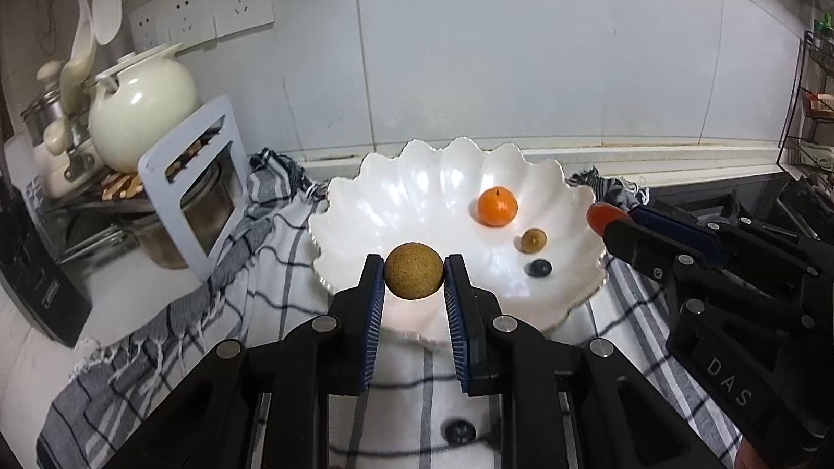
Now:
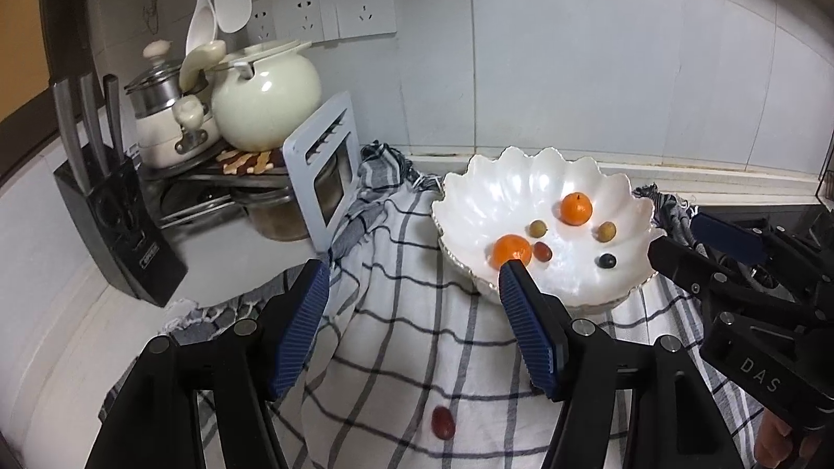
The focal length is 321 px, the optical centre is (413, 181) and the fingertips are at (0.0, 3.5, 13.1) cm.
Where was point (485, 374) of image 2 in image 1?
[387, 424]
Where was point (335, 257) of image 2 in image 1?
[217, 286]
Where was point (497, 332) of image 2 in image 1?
[402, 370]
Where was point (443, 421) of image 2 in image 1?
out of view
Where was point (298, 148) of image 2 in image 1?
[154, 165]
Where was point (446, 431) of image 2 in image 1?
out of view
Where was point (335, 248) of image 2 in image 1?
[215, 276]
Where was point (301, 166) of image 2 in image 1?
[160, 186]
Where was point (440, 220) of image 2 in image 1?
[321, 236]
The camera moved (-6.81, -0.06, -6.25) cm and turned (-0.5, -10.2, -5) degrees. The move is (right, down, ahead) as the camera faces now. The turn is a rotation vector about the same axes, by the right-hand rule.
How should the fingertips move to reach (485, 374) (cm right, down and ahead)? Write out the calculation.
In image 1: (387, 424)
Lens distortion: too large to triangulate
Depth ≈ 25.4 cm
Right of the camera ≈ 6.7 cm
Down from the camera ≈ 17.9 cm
From the fingertips = (right, down, depth) - fingertips = (6.7, 17.9, 25.4) - (0.0, 3.5, 13.1) = (6.7, 14.4, 12.3) cm
Between the fingers? no
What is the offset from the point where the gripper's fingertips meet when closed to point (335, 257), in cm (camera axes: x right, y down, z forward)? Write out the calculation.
In image 1: (217, 286)
Lens distortion: too large to triangulate
Depth ≈ 37.5 cm
Right of the camera ≈ -9.5 cm
Down from the camera ≈ 9.2 cm
From the fingertips = (right, down, depth) - fingertips = (-9.5, 9.2, 37.5) - (0.0, 3.5, 13.1) = (-9.5, 5.7, 24.4) cm
Between the fingers? no
